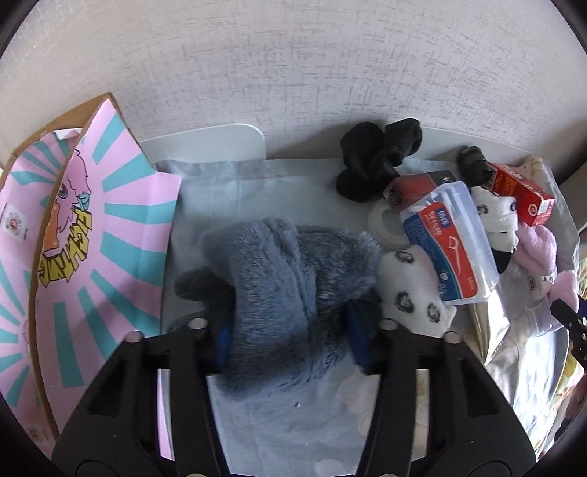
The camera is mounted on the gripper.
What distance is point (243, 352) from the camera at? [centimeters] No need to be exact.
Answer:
8
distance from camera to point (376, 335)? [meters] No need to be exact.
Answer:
0.07
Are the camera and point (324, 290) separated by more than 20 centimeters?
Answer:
No.
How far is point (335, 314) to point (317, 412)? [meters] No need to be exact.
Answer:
0.09
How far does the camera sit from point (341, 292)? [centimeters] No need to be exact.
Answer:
10
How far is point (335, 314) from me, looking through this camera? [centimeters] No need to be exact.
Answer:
10
